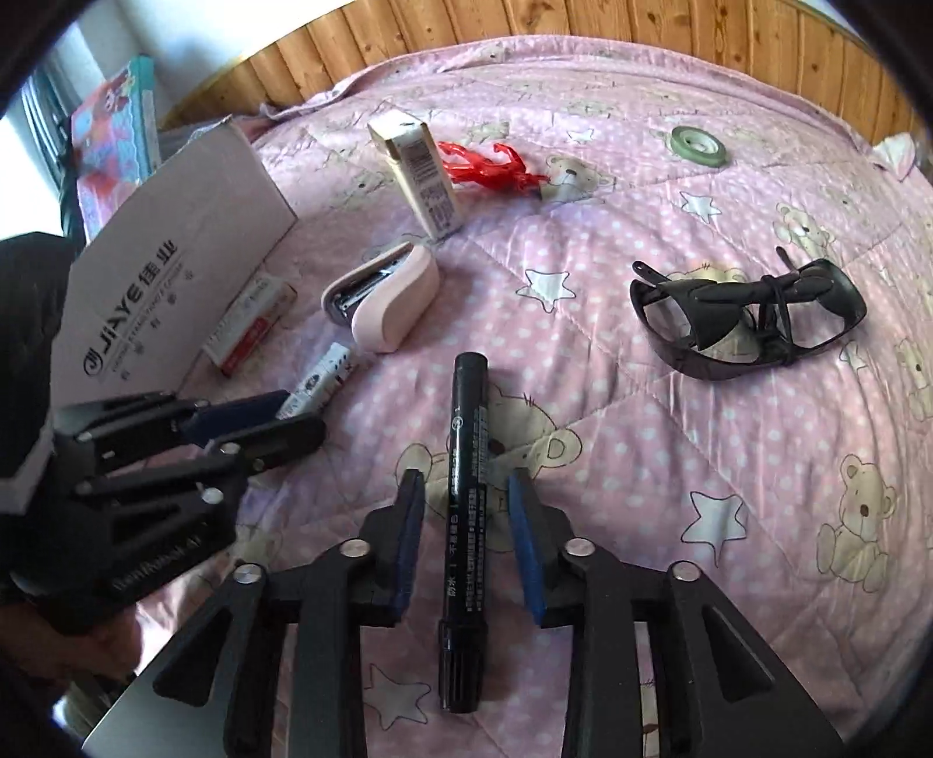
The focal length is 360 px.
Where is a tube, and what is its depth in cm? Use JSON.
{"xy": [324, 374], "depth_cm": 15.9}
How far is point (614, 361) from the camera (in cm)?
13.8
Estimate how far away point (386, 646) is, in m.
0.10
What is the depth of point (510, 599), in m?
0.10
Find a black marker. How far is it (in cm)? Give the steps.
Position in the image: (464, 496)
Opposite edges: (446, 532), (486, 533)
Span in pixels = √((486 − 446)² + (533 − 532)²) = 40 px
Physical span ≈ 1.3 cm
Distance = focal length × physical span / span in pixels = 360 × 1.3 / 40 = 11.7 cm
